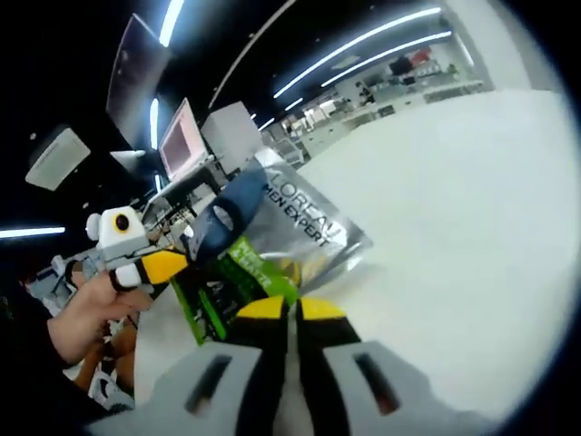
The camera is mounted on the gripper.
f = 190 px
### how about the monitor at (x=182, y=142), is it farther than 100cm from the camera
No.

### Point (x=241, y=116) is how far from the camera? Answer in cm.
Around 428.0cm.

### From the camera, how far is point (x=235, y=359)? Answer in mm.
Around 54mm.

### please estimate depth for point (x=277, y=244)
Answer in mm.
Around 133mm.

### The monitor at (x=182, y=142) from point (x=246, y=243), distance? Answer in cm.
Around 64.6cm.

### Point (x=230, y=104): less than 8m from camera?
Yes.

